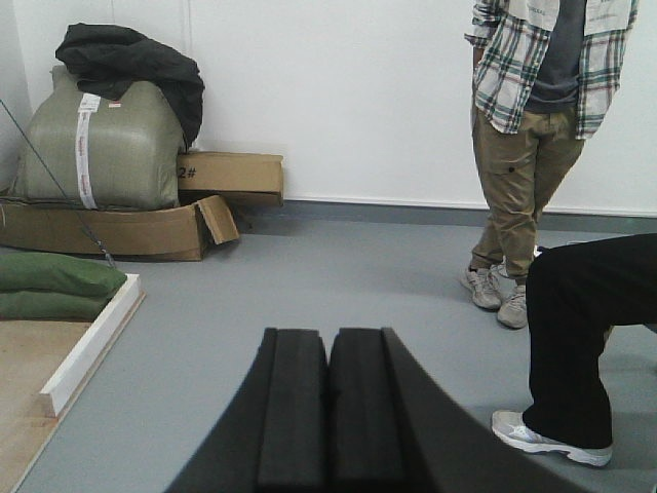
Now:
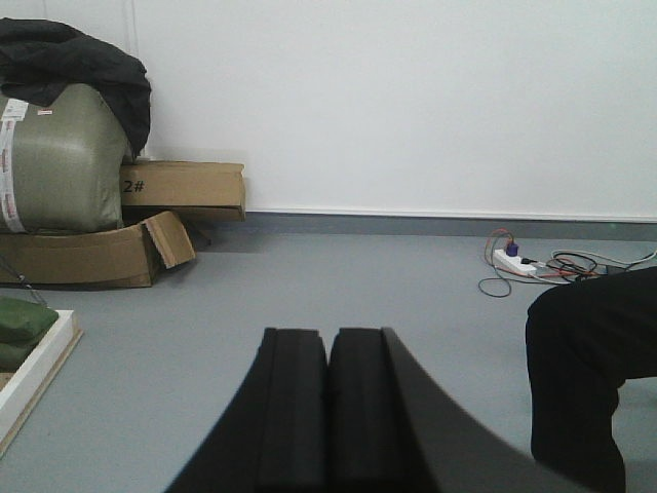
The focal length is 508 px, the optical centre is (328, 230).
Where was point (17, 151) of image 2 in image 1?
[92, 138]
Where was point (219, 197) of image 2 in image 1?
[261, 184]
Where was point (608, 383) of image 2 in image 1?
[592, 327]
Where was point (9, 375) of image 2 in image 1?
[88, 323]
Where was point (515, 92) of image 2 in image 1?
hidden
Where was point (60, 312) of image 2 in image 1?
[128, 275]
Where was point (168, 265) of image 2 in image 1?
[217, 241]
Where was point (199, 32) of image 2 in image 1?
[247, 36]
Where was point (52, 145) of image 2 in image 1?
[122, 133]
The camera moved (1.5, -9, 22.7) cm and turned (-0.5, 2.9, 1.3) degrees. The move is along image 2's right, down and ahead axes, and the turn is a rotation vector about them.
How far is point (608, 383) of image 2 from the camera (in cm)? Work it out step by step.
In image 1: (592, 327)
Lens distortion: small
Without the rotation = (592, 327) rotated by (0.5, -2.9, -1.3) degrees = (562, 315)
Disparity in y = 315 - 383 = -68 px
Pixels from centre = 315 - 230 = 85 px
Depth = (focal length × move down - pixels from centre × move ahead) / disparity = (508 × (-9) - 85 × 22.7) / (-68) = (-4572 - 1929.5) / (-68) = -6501.5 / (-68) = 95.6 cm
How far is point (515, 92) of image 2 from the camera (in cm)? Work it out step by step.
In image 1: hidden, so can't triangulate
Depth by eye ≈ 230.0 cm
